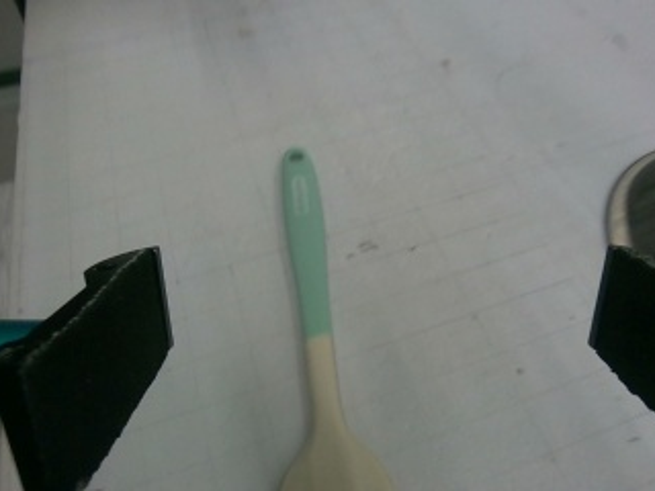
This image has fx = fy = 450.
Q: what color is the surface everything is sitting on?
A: white or light grey
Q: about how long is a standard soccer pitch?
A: it's usually around 100 to 110 meters long.
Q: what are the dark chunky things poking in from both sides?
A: the gripper's fingers
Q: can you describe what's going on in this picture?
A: a kitchen utensil with a green handle and a cream end lies on a worn white surface with faint grid lines. two black gripper fingers reach in from the left and right sides. part of a round, dark object with a pale rim shows at the right edge.
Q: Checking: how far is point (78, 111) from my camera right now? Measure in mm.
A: Approximately 258 millimetres
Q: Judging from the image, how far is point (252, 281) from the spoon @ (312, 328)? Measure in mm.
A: Approximately 35 millimetres
